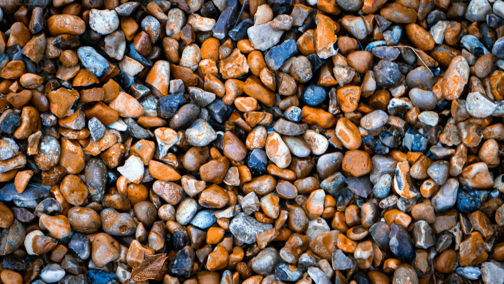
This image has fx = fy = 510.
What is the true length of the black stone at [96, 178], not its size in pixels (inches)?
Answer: 1.9
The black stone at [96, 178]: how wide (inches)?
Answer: 0.9
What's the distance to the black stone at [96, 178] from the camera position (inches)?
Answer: 21.7
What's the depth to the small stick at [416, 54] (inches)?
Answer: 22.9
